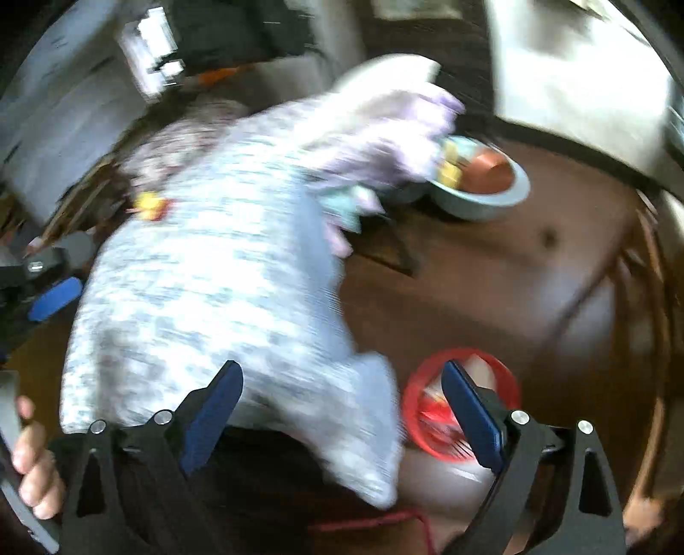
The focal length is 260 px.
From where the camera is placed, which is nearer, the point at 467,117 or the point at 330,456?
the point at 330,456

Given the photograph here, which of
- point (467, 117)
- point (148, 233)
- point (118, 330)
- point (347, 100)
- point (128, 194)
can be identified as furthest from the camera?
point (128, 194)

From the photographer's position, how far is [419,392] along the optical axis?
18.75 inches

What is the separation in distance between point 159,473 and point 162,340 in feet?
0.727

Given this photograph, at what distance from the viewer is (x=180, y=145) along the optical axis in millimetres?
1080

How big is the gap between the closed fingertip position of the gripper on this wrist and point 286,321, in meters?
0.115

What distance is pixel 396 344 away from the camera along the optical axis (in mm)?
675

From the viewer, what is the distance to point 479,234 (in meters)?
0.782

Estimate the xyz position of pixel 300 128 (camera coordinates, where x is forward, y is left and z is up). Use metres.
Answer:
(0.562, 0.108, 0.408)

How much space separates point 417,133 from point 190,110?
2262 mm

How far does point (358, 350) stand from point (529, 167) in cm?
112.8

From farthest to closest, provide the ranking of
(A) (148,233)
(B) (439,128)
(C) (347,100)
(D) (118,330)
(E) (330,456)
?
(B) (439,128) → (C) (347,100) → (A) (148,233) → (D) (118,330) → (E) (330,456)

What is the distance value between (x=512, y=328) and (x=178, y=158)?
1642mm

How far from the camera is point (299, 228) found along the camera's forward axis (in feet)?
1.654

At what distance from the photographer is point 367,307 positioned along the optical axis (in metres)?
0.757

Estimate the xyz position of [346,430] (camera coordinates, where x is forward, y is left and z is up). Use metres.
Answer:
(0.245, -0.003, -0.145)

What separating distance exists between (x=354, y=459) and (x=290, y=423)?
0.316ft

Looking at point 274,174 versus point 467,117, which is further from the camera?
point 467,117

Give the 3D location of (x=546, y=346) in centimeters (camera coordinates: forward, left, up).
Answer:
(53.8, -54.3, -14.9)

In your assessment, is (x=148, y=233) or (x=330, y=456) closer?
(x=330, y=456)

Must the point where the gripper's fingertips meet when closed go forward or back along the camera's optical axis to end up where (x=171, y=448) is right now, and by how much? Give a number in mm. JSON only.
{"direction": "back", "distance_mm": 74}

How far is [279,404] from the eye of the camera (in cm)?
18.7

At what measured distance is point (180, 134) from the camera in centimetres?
109.9

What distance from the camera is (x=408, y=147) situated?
432 mm

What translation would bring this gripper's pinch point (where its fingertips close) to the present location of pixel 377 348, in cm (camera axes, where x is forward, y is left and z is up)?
(55.4, -8.9, -11.6)

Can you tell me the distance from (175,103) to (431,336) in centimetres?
326.7

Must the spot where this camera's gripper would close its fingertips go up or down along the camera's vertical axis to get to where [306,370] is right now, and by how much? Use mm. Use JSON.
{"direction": "down", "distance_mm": 34}
